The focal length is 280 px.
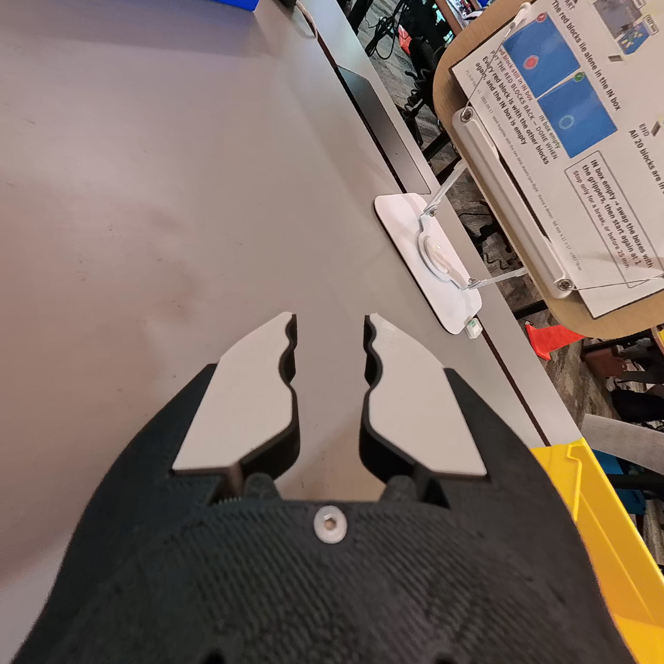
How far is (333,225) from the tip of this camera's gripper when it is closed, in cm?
20.8

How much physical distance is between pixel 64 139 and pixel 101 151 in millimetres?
19

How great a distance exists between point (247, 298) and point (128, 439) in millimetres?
118

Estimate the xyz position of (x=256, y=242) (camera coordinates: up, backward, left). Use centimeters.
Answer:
(7.9, -24.6, 6.7)

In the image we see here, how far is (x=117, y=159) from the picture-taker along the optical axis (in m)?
0.198

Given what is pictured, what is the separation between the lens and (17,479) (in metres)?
0.122

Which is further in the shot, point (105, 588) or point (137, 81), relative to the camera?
point (137, 81)

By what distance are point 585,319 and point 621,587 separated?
271 mm

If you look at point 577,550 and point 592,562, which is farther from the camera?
point 592,562

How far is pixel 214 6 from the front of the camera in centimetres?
32.6

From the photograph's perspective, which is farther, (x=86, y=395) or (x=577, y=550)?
(x=86, y=395)

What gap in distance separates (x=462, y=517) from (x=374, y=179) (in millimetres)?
448

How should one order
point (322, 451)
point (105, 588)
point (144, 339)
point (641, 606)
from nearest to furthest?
point (105, 588) < point (144, 339) < point (322, 451) < point (641, 606)

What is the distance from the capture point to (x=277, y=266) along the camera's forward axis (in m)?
0.251

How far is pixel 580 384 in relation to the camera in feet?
9.979

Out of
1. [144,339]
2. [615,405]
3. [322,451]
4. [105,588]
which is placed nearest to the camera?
[105,588]

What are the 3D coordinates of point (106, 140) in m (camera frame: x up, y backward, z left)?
(0.136, -0.197, 0.160)

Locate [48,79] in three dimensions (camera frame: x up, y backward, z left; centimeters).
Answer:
(17.1, -18.8, 19.1)

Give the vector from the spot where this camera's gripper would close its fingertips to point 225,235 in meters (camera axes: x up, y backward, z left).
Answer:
(0.072, -0.084, 0.087)

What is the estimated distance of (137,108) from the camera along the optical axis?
22.1cm

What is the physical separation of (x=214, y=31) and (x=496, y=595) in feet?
1.598

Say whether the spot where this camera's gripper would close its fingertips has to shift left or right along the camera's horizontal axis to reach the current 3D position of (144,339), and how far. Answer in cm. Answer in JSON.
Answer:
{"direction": "left", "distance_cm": 11.4}

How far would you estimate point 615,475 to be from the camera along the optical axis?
180.8cm

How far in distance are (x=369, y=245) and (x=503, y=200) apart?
14.4 centimetres

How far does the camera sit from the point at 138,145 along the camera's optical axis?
21.1 centimetres

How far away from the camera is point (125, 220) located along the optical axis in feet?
0.612

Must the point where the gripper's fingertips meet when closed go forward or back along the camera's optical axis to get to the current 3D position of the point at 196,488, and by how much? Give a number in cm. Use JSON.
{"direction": "back", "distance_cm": 8.6}
